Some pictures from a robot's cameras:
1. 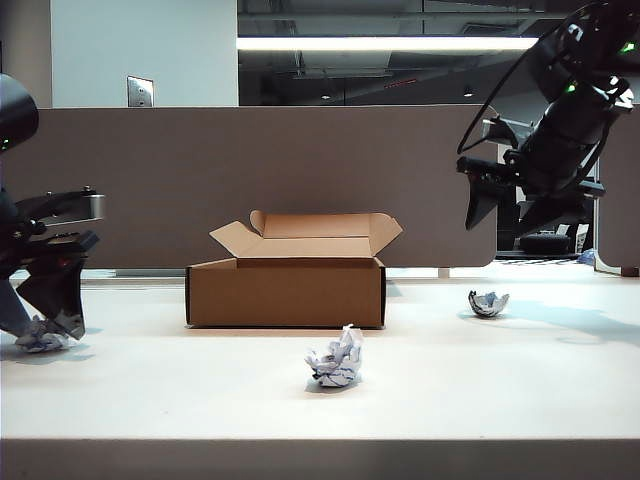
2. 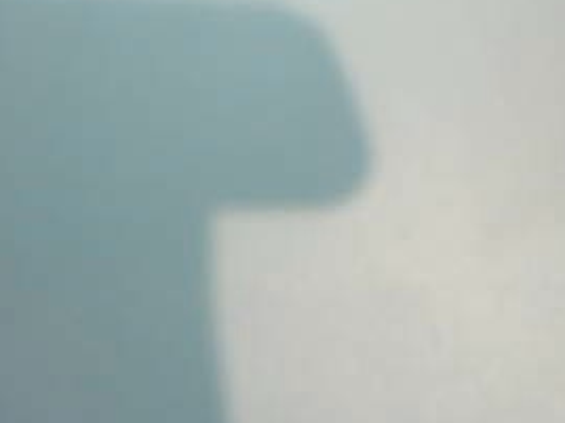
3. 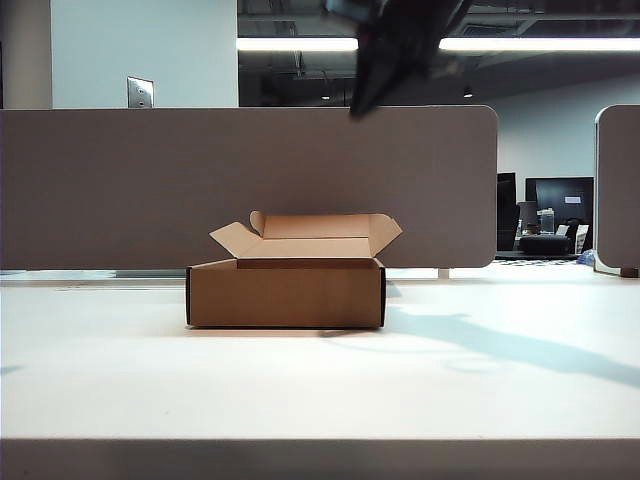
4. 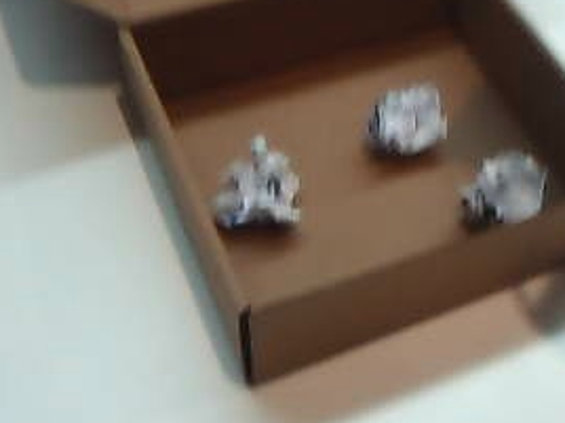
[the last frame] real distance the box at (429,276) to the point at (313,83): 0.170m
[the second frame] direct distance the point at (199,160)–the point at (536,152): 0.041m
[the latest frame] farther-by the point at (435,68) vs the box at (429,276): 0.130m
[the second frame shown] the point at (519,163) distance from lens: 0.115m
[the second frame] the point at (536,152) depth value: 0.115m
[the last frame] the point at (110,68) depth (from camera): 0.570m
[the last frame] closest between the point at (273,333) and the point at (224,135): the point at (273,333)
